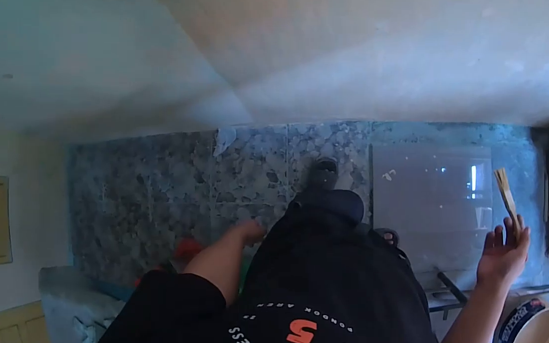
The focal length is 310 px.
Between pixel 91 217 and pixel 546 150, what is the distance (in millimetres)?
2811

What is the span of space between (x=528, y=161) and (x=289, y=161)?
125.7cm

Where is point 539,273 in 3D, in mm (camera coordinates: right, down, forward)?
(1379, 535, 1092)

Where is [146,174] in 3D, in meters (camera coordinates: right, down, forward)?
(-0.775, 0.011, 1.742)

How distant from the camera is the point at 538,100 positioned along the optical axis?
0.847 metres

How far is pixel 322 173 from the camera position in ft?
4.388

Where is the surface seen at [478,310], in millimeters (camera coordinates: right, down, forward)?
(316, 219, 367)

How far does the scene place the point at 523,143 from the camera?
120.2 cm

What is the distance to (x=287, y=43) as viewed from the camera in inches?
28.02

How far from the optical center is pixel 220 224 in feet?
5.187

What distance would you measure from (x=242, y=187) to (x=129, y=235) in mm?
846

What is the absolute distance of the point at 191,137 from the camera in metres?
1.645

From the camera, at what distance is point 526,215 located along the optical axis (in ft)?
3.730

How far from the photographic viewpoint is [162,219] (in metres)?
1.667

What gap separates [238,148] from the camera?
157.1 centimetres
